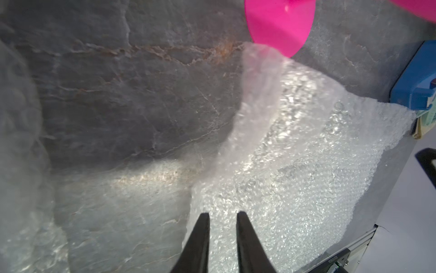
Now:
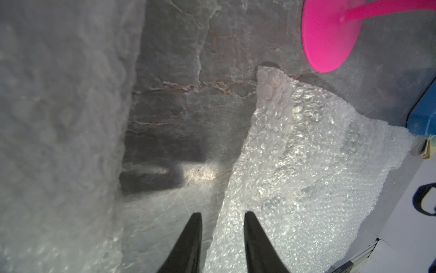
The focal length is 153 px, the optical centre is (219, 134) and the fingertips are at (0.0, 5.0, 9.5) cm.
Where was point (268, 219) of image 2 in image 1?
[245, 202]
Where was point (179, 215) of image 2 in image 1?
[131, 191]
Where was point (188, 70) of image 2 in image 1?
[114, 32]
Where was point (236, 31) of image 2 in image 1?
out of view
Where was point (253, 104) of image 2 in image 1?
[201, 72]
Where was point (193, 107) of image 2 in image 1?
[128, 73]
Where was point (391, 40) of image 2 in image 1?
[357, 8]
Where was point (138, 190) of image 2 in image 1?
[77, 163]
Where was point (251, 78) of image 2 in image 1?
[192, 43]
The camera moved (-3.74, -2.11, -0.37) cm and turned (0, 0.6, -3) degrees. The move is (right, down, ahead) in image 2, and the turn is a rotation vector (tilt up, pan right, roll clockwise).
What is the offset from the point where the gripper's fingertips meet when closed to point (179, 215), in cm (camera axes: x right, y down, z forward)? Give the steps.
Match in image 1: (131, 191)
Lens distortion: small
With the camera's turn undone = (131, 191) rotated by (0, -0.6, 3) degrees = (126, 187)
Shift in x = 126 - 179 = -53 px
Pixels from centre = 126 - 219 = -93 px
Depth = (focal length * move right - pixels from centre * move ahead) / shift = (153 * (-3.74) - (-93) * (-0.37)) / (-53) = (-572.22 - 34.41) / (-53) = -606.63 / (-53) = 11.4 cm
Right of the camera: about -3.0 cm
Down from the camera: about 5.6 cm
From the fingertips = (right, down, depth) - fingertips = (-3.0, 5.6, 11.4) - (0.0, 5.0, 9.5) = (-3.0, 0.6, 1.9) cm
Between the fingers? maybe
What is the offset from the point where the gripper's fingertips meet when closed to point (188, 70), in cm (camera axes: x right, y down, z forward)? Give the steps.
Match in image 1: (114, 32)
Lens distortion: small
With the camera's turn undone = (114, 32) rotated by (0, -0.6, 3) degrees = (117, 26)
Shift in x = 117 - 188 = -71 px
Pixels from centre = 117 - 219 = -102 px
Depth = (focal length * move right - pixels from centre * move ahead) / shift = (153 * (-3.74) - (-102) * (-0.37)) / (-71) = (-572.22 - 37.74) / (-71) = -609.96 / (-71) = 8.6 cm
Right of the camera: about -1.8 cm
Down from the camera: about -3.4 cm
From the fingertips = (right, down, depth) - fingertips = (-1.8, -3.4, 8.6) - (0.0, 5.0, 9.5) = (-1.8, -8.4, -0.9) cm
Between the fingers? no
